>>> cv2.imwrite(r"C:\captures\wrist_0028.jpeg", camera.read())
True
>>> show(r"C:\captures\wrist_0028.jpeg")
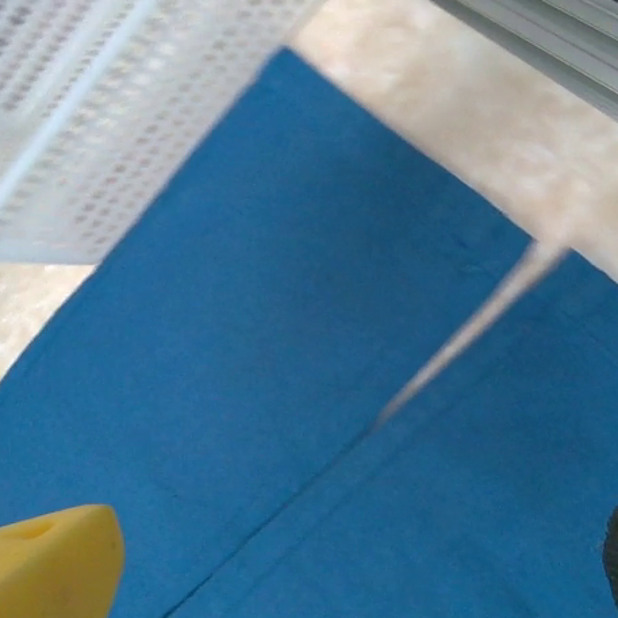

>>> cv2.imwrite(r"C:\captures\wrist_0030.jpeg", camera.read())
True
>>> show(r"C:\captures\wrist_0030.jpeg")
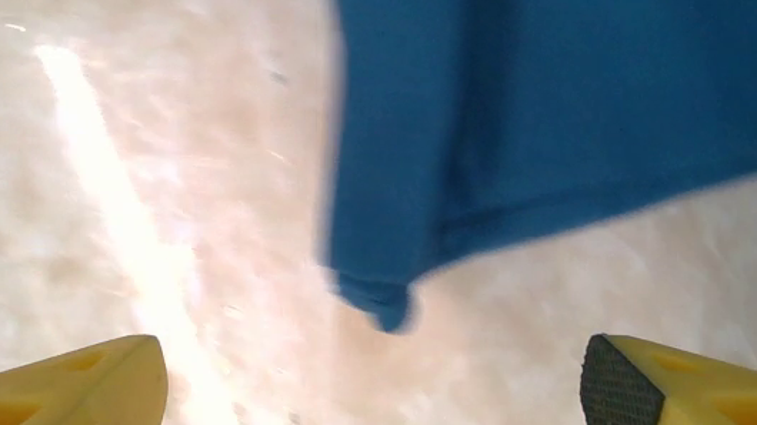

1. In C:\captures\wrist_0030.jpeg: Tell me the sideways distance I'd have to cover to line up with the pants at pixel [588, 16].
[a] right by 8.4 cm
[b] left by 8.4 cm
[a] right by 8.4 cm
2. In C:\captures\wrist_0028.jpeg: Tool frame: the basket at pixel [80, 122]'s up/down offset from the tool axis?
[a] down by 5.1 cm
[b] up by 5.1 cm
[b] up by 5.1 cm
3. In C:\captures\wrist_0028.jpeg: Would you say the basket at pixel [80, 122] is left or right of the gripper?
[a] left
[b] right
[a] left
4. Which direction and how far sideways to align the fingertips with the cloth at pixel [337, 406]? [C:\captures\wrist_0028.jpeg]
left by 1.4 cm
